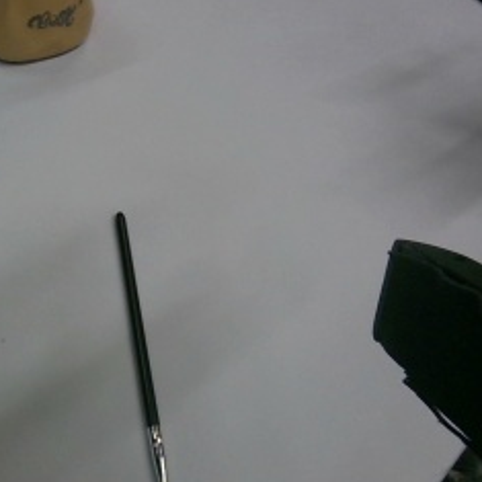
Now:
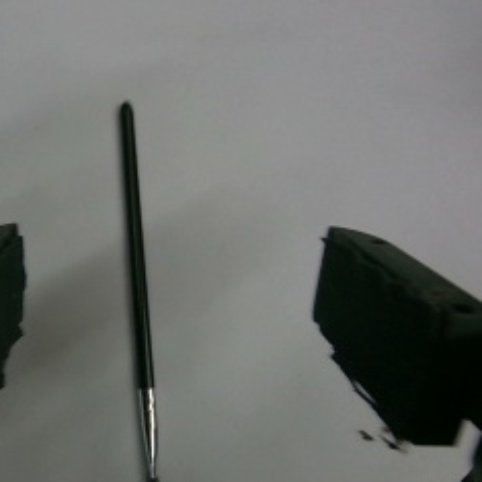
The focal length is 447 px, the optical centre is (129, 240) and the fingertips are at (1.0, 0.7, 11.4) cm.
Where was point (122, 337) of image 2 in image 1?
[129, 384]
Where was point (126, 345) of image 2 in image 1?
[133, 390]
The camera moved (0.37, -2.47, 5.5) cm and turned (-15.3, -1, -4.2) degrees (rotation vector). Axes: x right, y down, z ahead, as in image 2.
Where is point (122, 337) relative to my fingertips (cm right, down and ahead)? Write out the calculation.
Match in image 1: (129, 384)
Lens distortion: small
Without the rotation = (129, 384) rotated by (15.3, 1, 4.2) degrees = (131, 260)
Parallax in y = 260 - 337 = -77 px
Pixels from centre = 260 - 240 = 20 px
Depth = (focal length · move down - pixels from centre · move ahead) / parallax = (447 · (-2.47) - 20 · 5.5) / (-77) = (-1104.09 - 110) / (-77) = -1214.09 / (-77) = 15.8 cm
Right of the camera = (x - centre x) · depth / focal length = (122 - 129) · 15.8 / 447 = -0.2 cm
Down from the camera = (y - centre y) · depth / focal length = (337 - 240) · 15.8 / 447 = 3.4 cm
Offset = (right, down, depth) - fingertips = (-0.2, 3.4, 15.8) - (1.0, 0.7, 11.4) = (-1.2, 2.7, 4.4) cm
Between the fingers? no
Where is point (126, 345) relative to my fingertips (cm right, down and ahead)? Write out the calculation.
Match in image 1: (133, 390)
Lens distortion: small
Without the rotation = (133, 390) rotated by (15.3, 1, 4.2) degrees = (134, 266)
Parallax in y = 266 - 345 = -79 px
Pixels from centre = 266 - 240 = 26 px
Depth = (focal length · move down - pixels from centre · move ahead) / parallax = (447 · (-2.47) - 26 · 5.5) / (-79) = (-1104.09 - 143) / (-79) = -1247.09 / (-79) = 15.8 cm
Right of the camera = (x - centre x) · depth / focal length = (126 - 129) · 15.8 / 447 = -0.1 cm
Down from the camera = (y - centre y) · depth / focal length = (345 - 240) · 15.8 / 447 = 3.7 cm
Offset = (right, down, depth) - fingertips = (-0.1, 3.7, 15.8) - (1.0, 0.7, 11.4) = (-1.1, 3.0, 4.4) cm
Between the fingers? no
